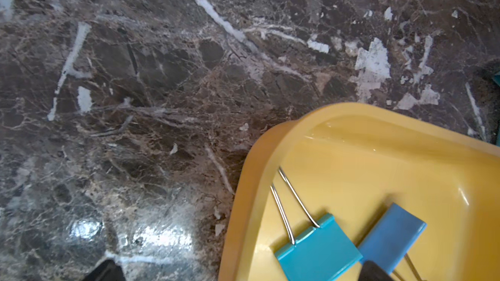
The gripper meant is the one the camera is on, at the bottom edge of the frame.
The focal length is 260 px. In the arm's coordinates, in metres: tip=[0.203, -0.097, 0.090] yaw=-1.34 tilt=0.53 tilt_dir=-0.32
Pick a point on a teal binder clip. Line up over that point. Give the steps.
Teal binder clip: at (318, 255)
Going straight down, the gripper lands at: (229, 252)
Offset right in the picture ≈ 0.074 m
Offset up in the picture ≈ -0.033 m
Picture right, in the arm's axes = (cos(yaw), sin(yaw)) = (cos(-1.34), sin(-1.34)) = (0.229, -0.973)
Picture up, in the arm's axes = (-sin(yaw), cos(yaw)) = (0.973, 0.229)
Move = offset right × picture right + offset up × picture up = 0.074 × (0.229, -0.973) + (-0.033) × (0.973, 0.229) = (-0.015, -0.080) m
New position = tip + move = (0.203, -0.097) + (-0.015, -0.080) = (0.188, -0.177) m
Length of the move = √((-0.015)² + (-0.080)²) = 0.081 m
Lined up already (within 0.02 m)? 0.081 ≥ 0.02, so no
